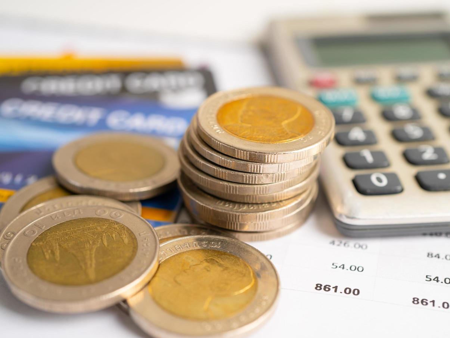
> How much further away from here is pixel (131, 96) than the gold coin near (81, 259) (inches)? No need to be exact. Leave out the unit.
2
> Order the number key near (378, 183) and the silver rimmed coin near (206, 292) by distance to the camera: which is closest?
silver rimmed coin
> How far away from the viewer does pixel (421, 212) sit (inches)? No need to be exact. Leave out the unit.
7
> The stack of coins near (253, 161) and pixel (16, 24): which of them is farther from the lens?
pixel (16, 24)
> Could you estimate how far pixel (114, 42) is from the camera (inches)? No need to be exact. Leave out the unit.
9
> Kindly provide the distance between the silver rimmed coin near (206, 292) and the gold coin near (81, 259). Measure in inches. No need to be exact. Leave out the unit.
1
> Estimate how far the number key near (378, 183) lies from pixel (114, 42) in the physical scene. Measure in inches. No need to be exact. Leave out the unit.
4
